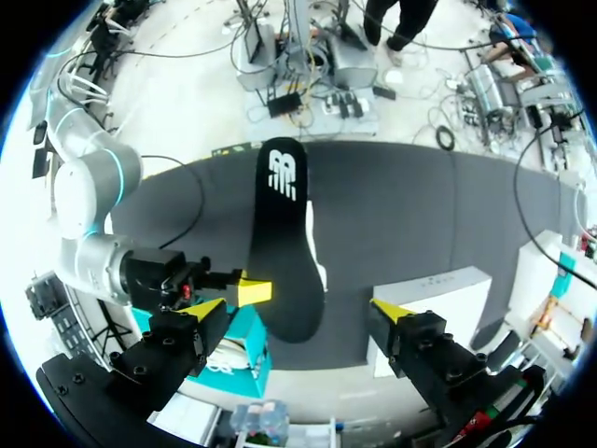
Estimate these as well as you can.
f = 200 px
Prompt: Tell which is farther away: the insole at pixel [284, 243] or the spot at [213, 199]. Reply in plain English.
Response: Of the insole at pixel [284, 243] and the spot at [213, 199], the one farther from the camera is the spot at [213, 199].

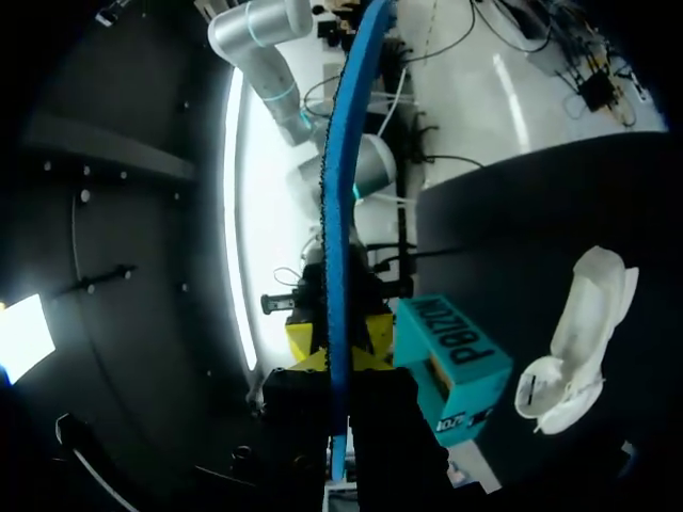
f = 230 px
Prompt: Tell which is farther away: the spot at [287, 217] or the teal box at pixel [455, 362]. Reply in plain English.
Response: Of the spot at [287, 217] and the teal box at pixel [455, 362], the one farther from the camera is the spot at [287, 217].

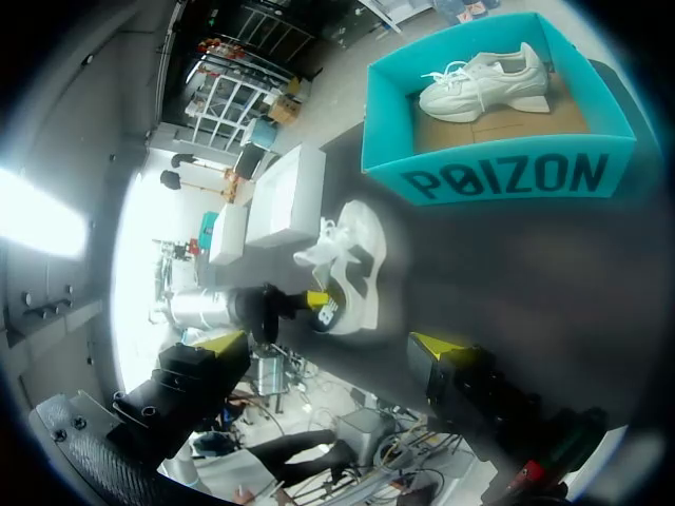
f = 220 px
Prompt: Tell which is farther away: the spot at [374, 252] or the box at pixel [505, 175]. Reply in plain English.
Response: Of the spot at [374, 252] and the box at pixel [505, 175], the one farther from the camera is the spot at [374, 252].

